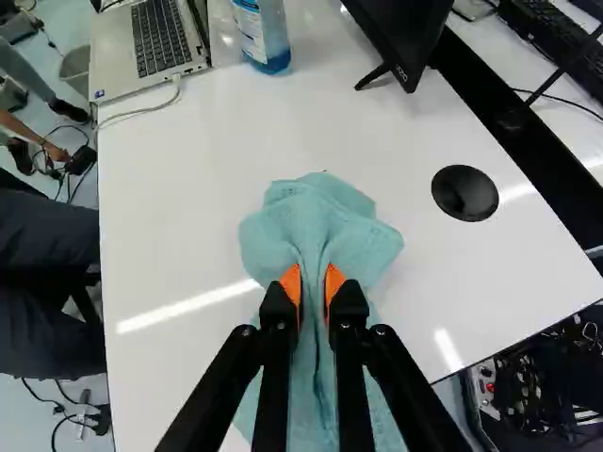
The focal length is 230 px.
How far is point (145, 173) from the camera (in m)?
0.338
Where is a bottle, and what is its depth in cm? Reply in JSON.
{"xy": [263, 36], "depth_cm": 34.4}
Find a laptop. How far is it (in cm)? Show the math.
Location: (163, 41)
Opposite edges: (90, 59), (198, 30)
Size in the image = sqrt((198 - 90)^2 + (59 - 30)^2) = 112 px
Physical size: about 22.3 cm
Distance from the camera = focal length * physical size / size in the image = 230 * 22.3 / 112 = 45.8 cm
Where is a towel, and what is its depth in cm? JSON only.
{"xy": [361, 247], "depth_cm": 18.9}
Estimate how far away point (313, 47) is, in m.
0.427
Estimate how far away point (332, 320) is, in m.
0.130
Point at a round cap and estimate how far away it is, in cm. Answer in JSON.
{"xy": [464, 192], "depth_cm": 30.8}
